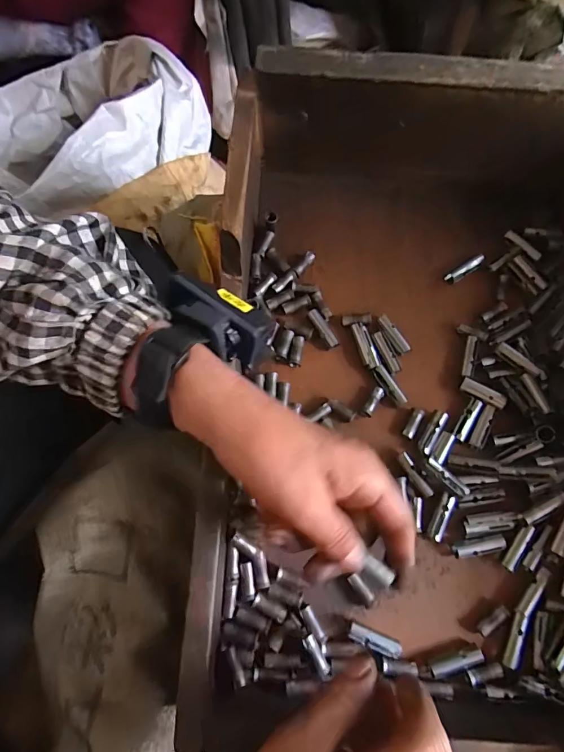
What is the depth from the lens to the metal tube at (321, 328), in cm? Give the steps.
Edge pixels: (311, 309), (334, 348)
Real span across the line of sight ≈ 3.8 cm
Span in pixels = √((334 − 311)² + (348 − 309)²) = 45 px
Focal length ≈ 420 px
Distance from the camera = focal length × real span / span in pixels = 420 × 3.8 / 45 = 35.5 cm
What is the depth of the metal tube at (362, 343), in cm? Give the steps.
Edge pixels: (357, 323), (372, 369)
Real span across the line of sight ≈ 4.0 cm
Span in pixels = √((372 − 357)² + (369 − 323)²) = 48 px
Distance from the camera = focal length × real span / span in pixels = 420 × 4.0 / 48 = 35.0 cm
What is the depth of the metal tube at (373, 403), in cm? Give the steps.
Edge pixels: (382, 388), (364, 415)
Real span across the line of sight ≈ 2.6 cm
Span in pixels = √((382 − 364)² + (415 − 388)²) = 32 px
Distance from the camera = focal length × real span / span in pixels = 420 × 2.6 / 32 = 34.1 cm
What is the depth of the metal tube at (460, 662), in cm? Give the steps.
Edge pixels: (431, 673), (482, 652)
Real span across the line of sight ≈ 3.8 cm
Span in pixels = √((482 − 431)² + (673 − 652)²) = 55 px
Distance from the camera = focal length × real span / span in pixels = 420 × 3.8 / 55 = 29.0 cm
